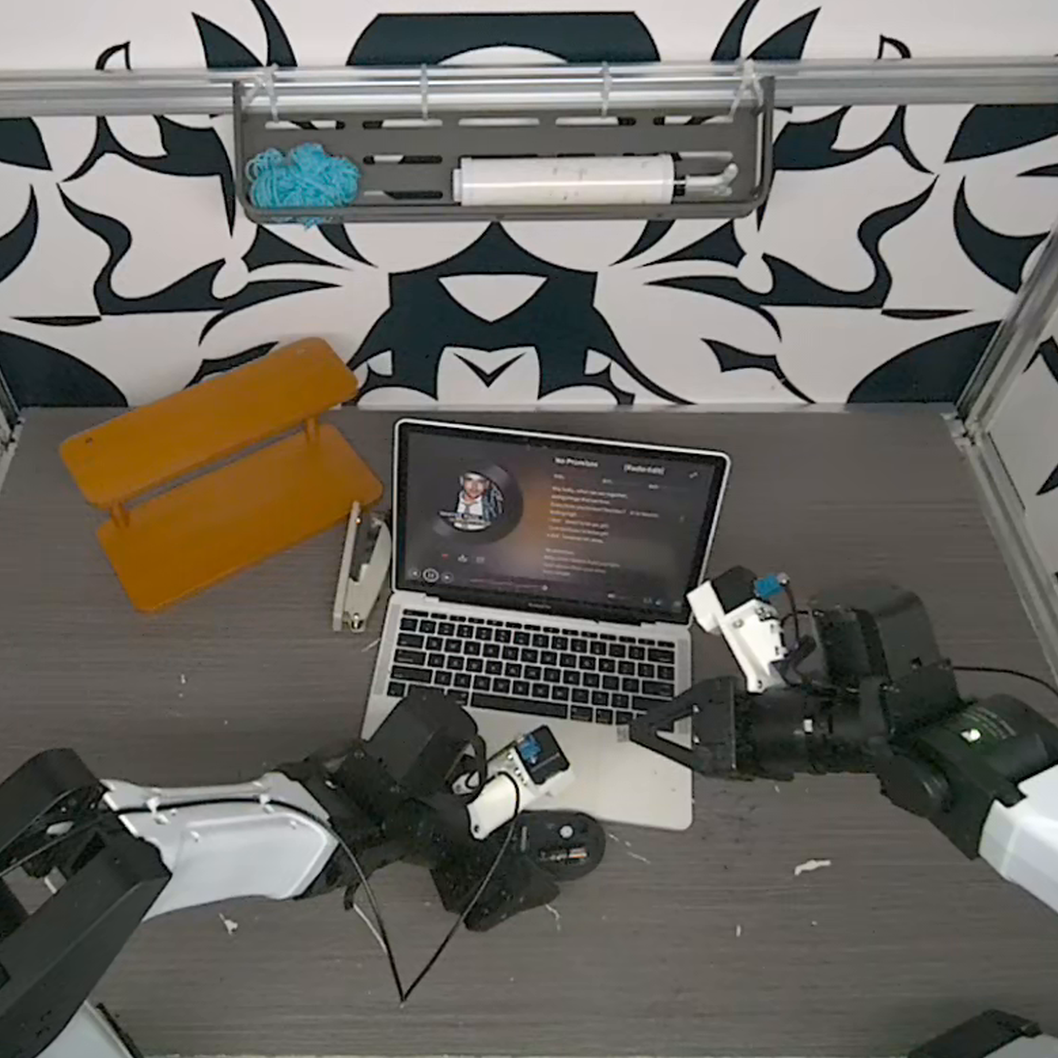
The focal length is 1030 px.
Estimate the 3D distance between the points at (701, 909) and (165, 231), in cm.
83.2
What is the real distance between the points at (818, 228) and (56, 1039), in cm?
99.6
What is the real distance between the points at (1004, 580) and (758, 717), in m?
0.560
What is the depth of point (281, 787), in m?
0.657
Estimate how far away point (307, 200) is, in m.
0.926
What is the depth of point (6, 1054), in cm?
44.5
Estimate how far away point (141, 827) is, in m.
0.504
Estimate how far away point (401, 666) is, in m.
0.994
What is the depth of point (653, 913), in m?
0.861
